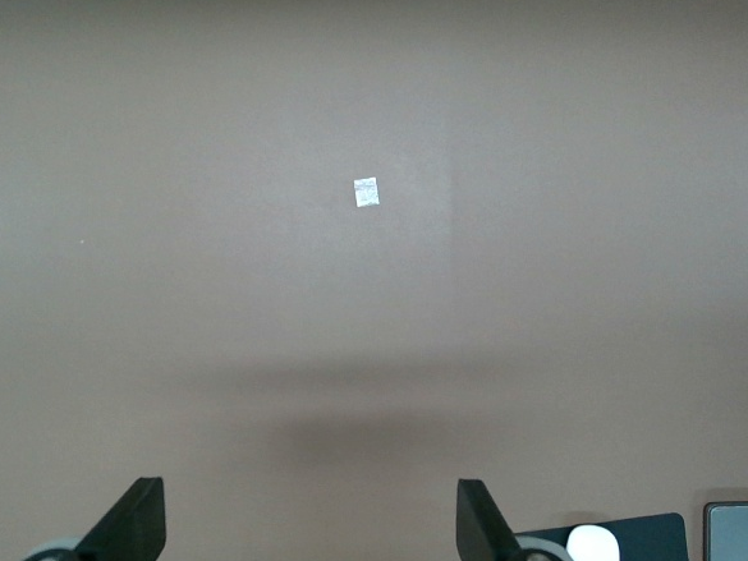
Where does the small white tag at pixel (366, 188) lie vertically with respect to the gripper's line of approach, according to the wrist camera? 6.0 inches up
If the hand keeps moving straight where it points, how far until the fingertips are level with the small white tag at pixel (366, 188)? approx. 15.3 inches
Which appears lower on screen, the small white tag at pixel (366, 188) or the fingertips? the fingertips
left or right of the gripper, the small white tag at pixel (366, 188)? right
